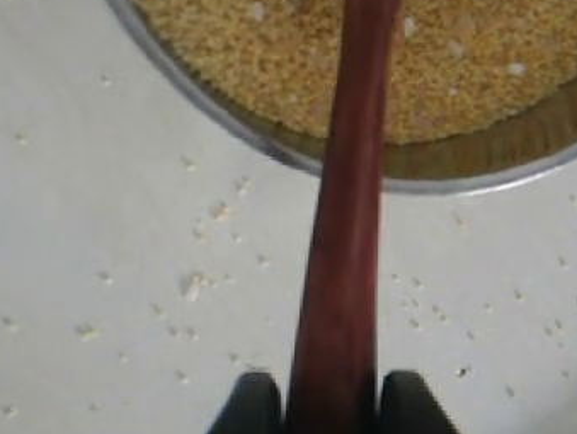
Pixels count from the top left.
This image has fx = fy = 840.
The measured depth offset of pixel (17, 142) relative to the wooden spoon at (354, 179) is eighty-five millimetres.
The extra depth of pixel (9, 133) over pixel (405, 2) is twenty-nine millimetres.
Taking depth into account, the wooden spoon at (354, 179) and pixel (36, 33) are one hundred ten millimetres apart.
